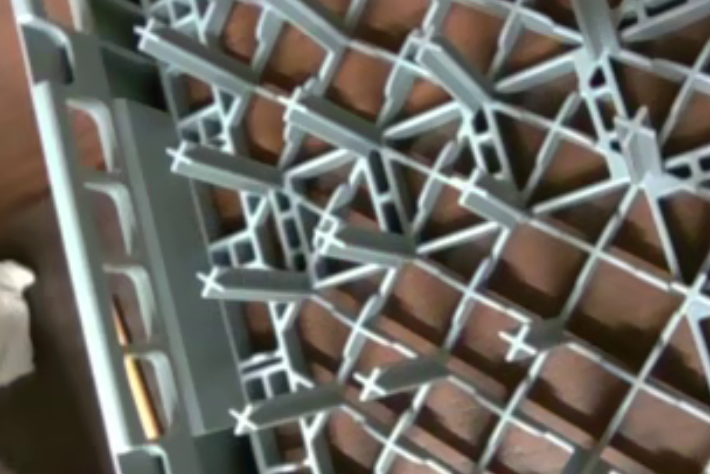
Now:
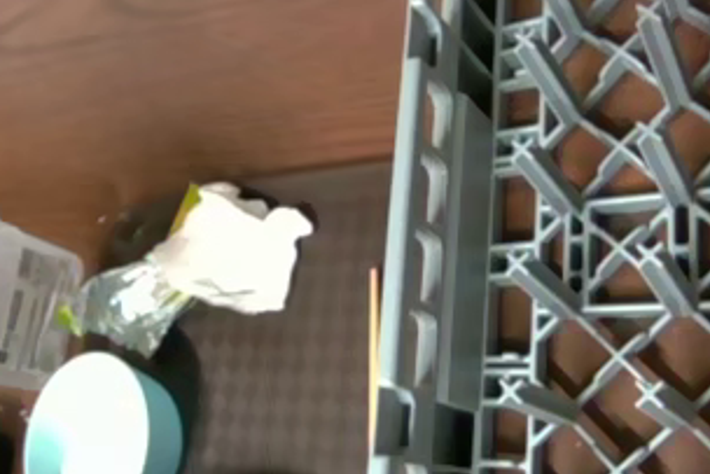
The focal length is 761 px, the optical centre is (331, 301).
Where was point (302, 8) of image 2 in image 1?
out of view
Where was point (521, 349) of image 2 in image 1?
[269, 345]
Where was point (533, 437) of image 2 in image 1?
[308, 431]
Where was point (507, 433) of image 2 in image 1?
[288, 430]
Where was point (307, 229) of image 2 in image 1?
[29, 278]
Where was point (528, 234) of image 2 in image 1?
[243, 222]
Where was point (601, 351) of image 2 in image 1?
[342, 325]
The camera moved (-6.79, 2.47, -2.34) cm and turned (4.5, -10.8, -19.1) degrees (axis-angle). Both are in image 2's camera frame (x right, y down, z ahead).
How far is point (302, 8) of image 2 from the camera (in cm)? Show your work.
Same point in image 1: out of view, so can't triangulate
Depth ≈ 55.6 cm
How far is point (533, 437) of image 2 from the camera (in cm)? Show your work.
Same point in image 1: (308, 431)
Lens distortion: small
Without the rotation = (308, 431) rotated by (-4.5, 10.8, 19.1) degrees = (398, 503)
Shift in x = 398 - 533 = -135 px
Pixels from centre = 398 - 331 = 67 px
Depth = (focal length × move right - pixels from centre × move ahead) / shift = (761 × (-6.79) - 67 × (-2.34)) / (-135) = (-5167.19 - (-156.78)) / (-135) = -5010.41 / (-135) = 37.1 cm
